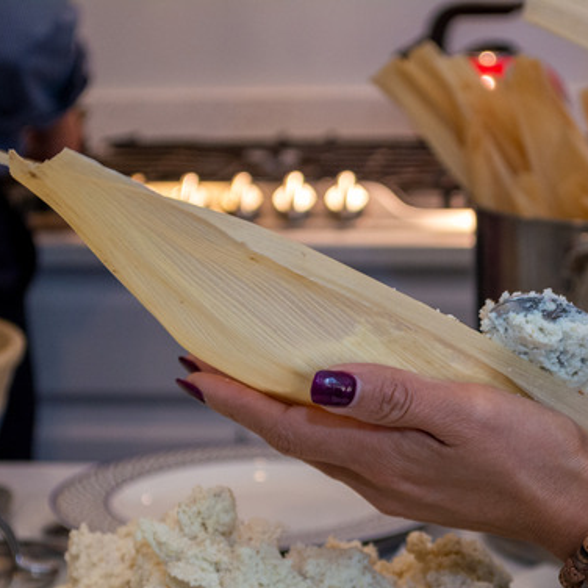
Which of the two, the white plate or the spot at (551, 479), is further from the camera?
That's the white plate.

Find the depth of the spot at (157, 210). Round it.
Roughly 75 cm from the viewpoint.

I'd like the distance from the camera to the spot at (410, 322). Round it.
Approximately 77 cm.

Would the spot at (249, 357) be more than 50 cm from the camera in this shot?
Yep

